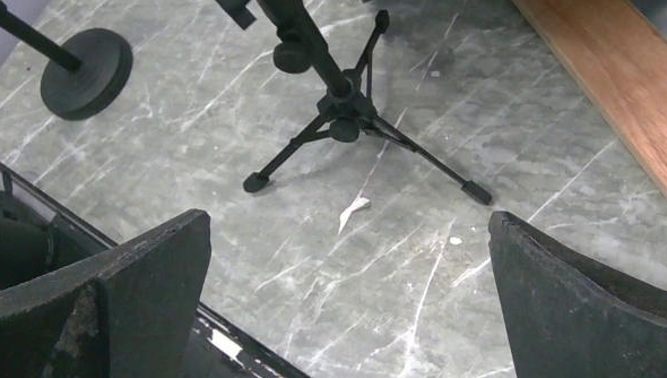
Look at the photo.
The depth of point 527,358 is 11.2 cm.
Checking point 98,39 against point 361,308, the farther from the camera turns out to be point 98,39.
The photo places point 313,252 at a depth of 39.0 cm.
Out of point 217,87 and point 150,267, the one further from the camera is point 217,87.
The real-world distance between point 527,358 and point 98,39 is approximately 56.3 cm.
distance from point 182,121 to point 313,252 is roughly 19.7 cm
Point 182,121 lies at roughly 48.2 cm from the camera.
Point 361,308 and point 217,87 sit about 25.7 cm from each other.
